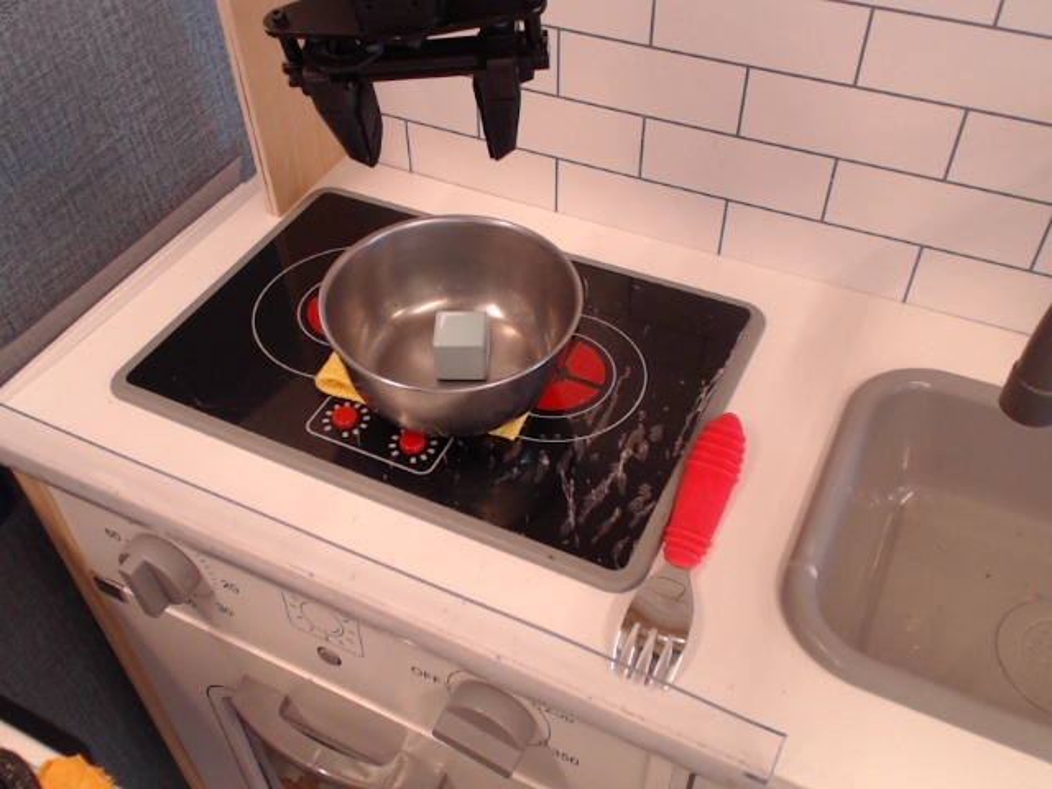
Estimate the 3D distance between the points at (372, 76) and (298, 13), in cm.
3.4
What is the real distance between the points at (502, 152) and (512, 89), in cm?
3.6
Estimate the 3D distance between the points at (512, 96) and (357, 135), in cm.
6.6
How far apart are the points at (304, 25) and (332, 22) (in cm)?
1.0
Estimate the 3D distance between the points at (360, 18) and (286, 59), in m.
0.046
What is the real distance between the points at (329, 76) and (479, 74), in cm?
5.6
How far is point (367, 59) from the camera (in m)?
0.375
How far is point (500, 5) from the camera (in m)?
0.354
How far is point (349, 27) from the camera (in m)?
0.358
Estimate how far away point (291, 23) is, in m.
0.362
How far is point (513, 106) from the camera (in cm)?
37.8
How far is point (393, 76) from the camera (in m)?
0.380
